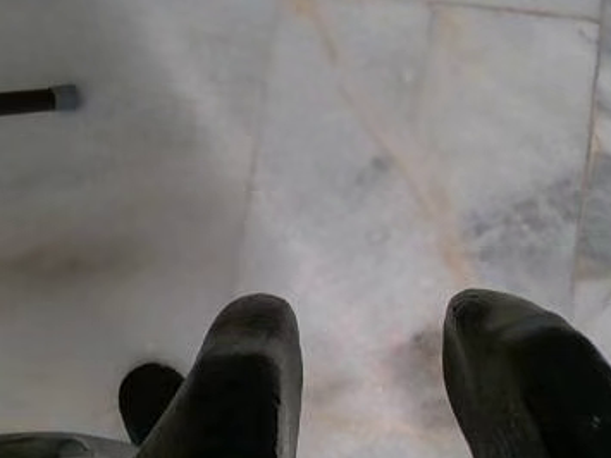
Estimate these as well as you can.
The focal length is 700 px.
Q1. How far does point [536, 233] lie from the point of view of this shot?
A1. 67.7 cm

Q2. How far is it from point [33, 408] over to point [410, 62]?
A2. 50.2 cm

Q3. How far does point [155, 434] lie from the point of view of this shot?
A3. 6.7 cm

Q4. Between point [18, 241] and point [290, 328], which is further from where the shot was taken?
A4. point [18, 241]

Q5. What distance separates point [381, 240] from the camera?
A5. 67.5 cm

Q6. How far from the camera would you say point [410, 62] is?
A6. 70.5 cm

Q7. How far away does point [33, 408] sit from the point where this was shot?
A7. 65.0 cm

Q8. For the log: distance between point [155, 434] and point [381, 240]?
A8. 61.4 cm

